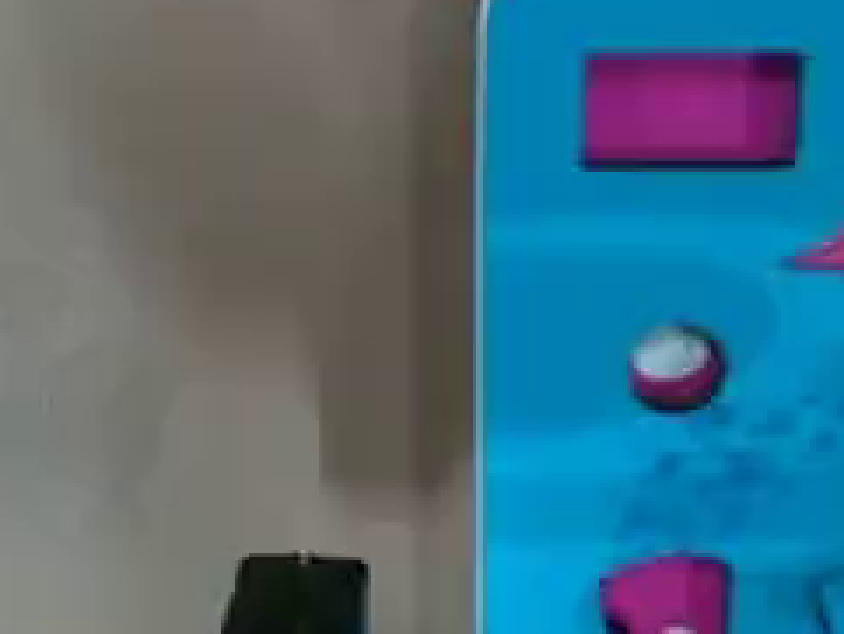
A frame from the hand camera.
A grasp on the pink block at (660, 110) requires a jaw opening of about 13 millimetres.
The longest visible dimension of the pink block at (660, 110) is 24 millimetres.
